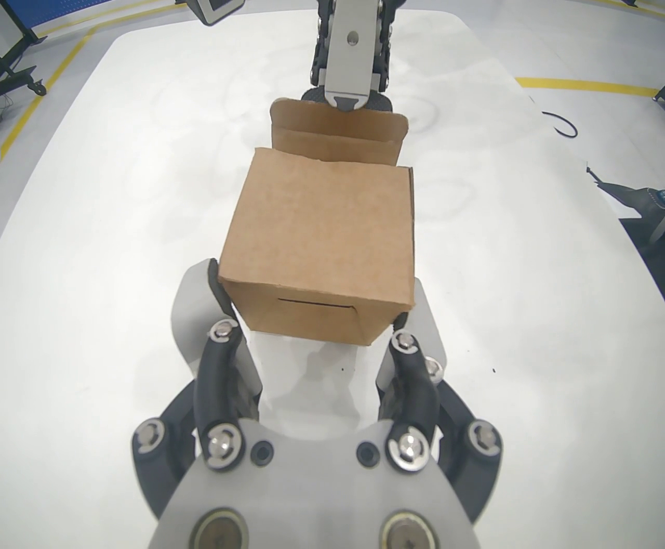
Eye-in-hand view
camera to point [475, 390] distance pls
[centimetres] 15.4 centimetres
Which is at a greater distance from the camera, point [305, 257] or point [210, 16]? point [210, 16]
Please estimate how far point [210, 16] lies from point [381, 50]. [centimetres] 11.1 centimetres
distance from camera to point [381, 50] (centimetres)? 13.1 centimetres
how far away is point [534, 139] from the camera in this shot
[centimetres] 25.3 centimetres
Depth of point [78, 259] from the viewer (centimetres)? 20.0 centimetres
What's the distance from my viewpoint to point [269, 319] (centimetres)? 13.6 centimetres
